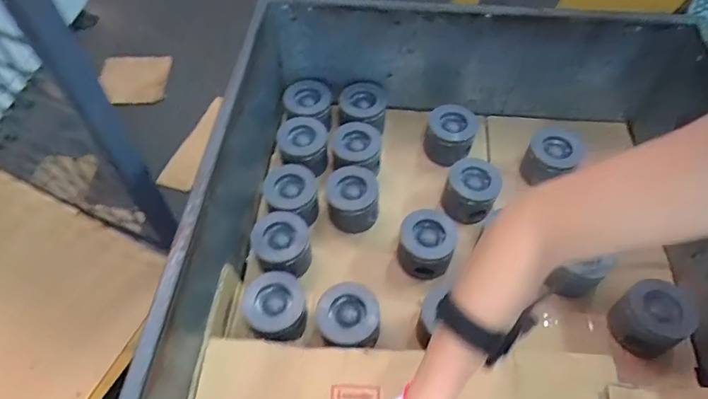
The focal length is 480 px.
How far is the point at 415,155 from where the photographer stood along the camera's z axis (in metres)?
0.909

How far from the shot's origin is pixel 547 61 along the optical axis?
868 mm

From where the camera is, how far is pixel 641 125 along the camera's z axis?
962 mm

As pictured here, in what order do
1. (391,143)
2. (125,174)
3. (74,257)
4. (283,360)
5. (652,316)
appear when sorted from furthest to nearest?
(74,257), (391,143), (125,174), (652,316), (283,360)

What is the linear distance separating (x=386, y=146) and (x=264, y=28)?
30.1 cm

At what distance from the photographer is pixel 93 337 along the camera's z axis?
1.011 m

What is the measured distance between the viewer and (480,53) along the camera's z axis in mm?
861

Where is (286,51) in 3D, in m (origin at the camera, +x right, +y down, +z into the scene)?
(-0.126, -0.276, 0.893)

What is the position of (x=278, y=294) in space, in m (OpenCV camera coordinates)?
(-0.110, 0.138, 0.695)

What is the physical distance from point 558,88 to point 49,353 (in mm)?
1139

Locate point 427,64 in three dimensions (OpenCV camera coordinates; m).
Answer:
(0.138, -0.253, 0.893)

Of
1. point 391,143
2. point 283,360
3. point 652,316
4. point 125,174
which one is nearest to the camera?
point 283,360

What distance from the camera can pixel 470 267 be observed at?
1.447ft

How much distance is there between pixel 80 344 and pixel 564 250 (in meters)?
0.986

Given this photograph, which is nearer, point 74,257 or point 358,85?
point 358,85

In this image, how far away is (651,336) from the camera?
682 mm

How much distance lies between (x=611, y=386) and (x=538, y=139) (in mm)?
461

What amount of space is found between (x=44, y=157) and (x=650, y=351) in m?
1.122

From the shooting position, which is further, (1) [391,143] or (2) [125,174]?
(1) [391,143]

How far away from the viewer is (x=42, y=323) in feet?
3.197

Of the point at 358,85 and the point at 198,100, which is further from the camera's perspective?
the point at 198,100

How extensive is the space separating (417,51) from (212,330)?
58.3 centimetres

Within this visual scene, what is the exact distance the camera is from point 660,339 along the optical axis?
2.211 ft
